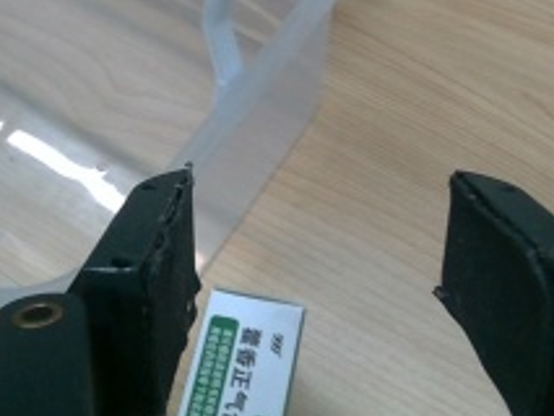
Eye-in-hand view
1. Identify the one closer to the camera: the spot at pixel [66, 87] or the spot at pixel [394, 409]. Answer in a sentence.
The spot at pixel [394, 409] is closest.
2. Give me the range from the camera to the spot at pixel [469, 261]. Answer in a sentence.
It's 94mm away.
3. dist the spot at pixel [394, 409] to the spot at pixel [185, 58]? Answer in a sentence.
My estimate is 204mm.
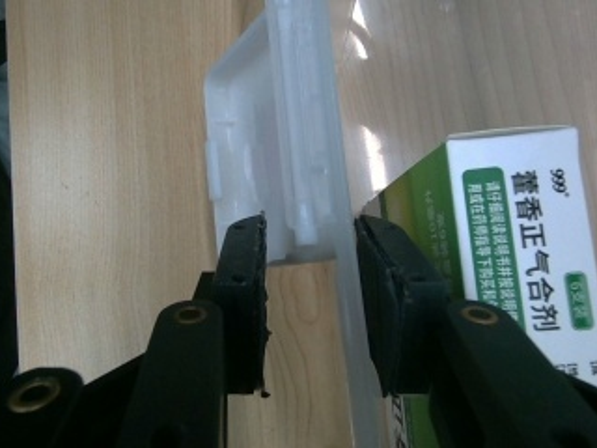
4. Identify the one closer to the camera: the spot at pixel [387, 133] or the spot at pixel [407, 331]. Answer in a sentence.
The spot at pixel [407, 331] is closest.
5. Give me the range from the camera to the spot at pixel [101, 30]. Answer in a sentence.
It's 191mm away.
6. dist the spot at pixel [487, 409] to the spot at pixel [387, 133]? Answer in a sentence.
My estimate is 149mm.
